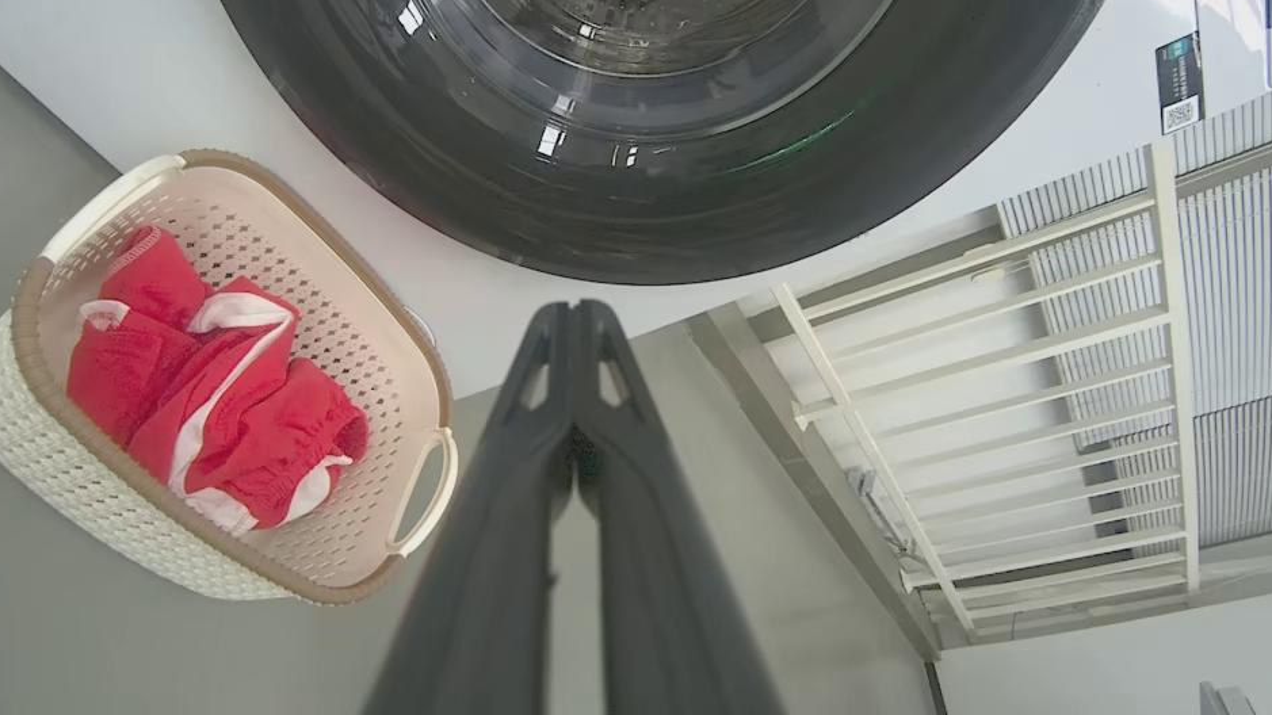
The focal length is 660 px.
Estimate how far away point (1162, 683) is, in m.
2.209
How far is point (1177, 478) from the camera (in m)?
1.985
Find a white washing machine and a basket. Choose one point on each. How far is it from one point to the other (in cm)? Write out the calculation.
White washing machine: pixel (654, 12), depth ≈ 45.3 cm
Basket: pixel (209, 195), depth ≈ 49.3 cm
Difference in the image plane ≈ 35.4 cm
Depth difference = 49.3 - 45.3 = 4.0 cm
Total distance = √(difference in the image plane² + depth difference²) = √(35.4² + 4.0²) = 35.6 cm
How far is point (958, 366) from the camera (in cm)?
195.7
